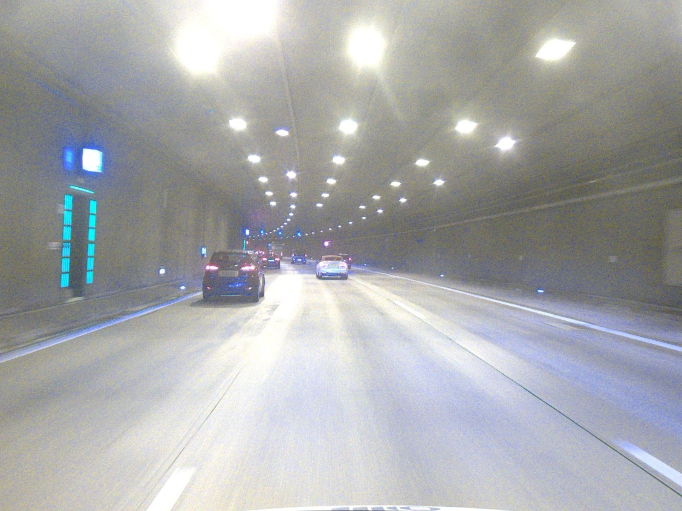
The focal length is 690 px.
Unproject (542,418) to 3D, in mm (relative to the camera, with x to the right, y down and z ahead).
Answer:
(1901, 1467, 6472)

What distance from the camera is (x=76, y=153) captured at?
17009mm

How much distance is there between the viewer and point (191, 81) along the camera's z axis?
14.5 metres

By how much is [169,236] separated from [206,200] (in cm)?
1069

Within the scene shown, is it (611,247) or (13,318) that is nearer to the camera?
(13,318)

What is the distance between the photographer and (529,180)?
30.2 meters

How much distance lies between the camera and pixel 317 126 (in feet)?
67.2

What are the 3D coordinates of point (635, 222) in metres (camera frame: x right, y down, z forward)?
(9.38, -1.00, 21.80)

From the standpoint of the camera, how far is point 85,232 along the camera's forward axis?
18041 mm

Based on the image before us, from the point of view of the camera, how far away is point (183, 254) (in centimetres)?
3158

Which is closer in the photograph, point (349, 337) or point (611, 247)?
point (349, 337)

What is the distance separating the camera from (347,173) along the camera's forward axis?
3189cm

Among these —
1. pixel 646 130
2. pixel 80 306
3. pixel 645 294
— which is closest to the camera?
pixel 80 306

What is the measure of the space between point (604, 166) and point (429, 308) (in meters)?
8.83

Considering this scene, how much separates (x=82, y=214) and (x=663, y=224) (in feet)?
53.6

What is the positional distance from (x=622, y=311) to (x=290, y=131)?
36.0 feet

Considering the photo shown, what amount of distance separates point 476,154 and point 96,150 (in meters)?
12.7

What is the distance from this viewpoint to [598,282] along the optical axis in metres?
24.5

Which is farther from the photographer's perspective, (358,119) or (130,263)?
(130,263)

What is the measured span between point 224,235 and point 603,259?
3031 centimetres

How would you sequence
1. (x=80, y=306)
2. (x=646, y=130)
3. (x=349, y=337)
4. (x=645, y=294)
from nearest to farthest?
(x=349, y=337), (x=80, y=306), (x=646, y=130), (x=645, y=294)

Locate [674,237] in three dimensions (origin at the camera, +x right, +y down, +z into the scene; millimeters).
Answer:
(9465, -481, 19371)

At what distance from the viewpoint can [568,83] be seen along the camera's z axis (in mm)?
14139
